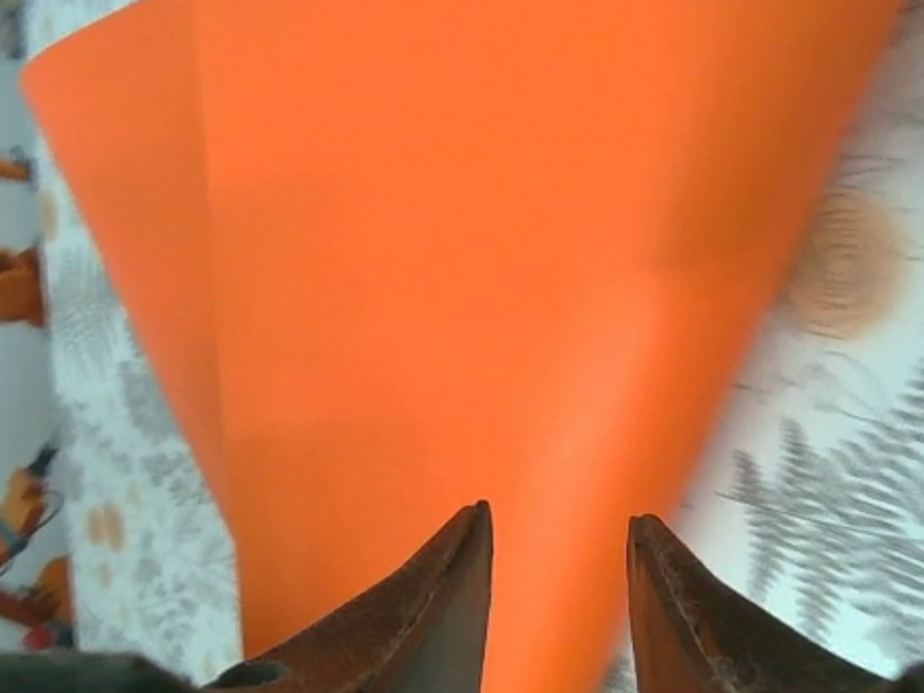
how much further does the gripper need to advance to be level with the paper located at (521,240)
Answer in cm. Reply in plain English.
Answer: I'd say 10.0cm.
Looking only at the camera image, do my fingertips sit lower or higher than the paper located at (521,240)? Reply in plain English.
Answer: The fingertips are lower in the camera image.
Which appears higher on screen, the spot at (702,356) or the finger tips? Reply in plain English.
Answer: In the shot, the spot at (702,356) appears higher than the finger tips.
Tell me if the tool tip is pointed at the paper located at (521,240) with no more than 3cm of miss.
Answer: Yes.
